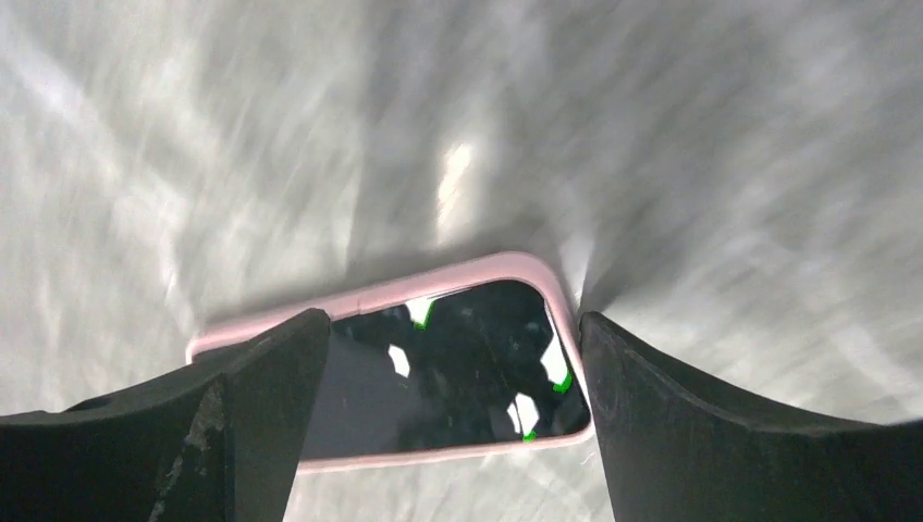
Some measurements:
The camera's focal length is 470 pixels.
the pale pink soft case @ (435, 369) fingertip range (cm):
3.0
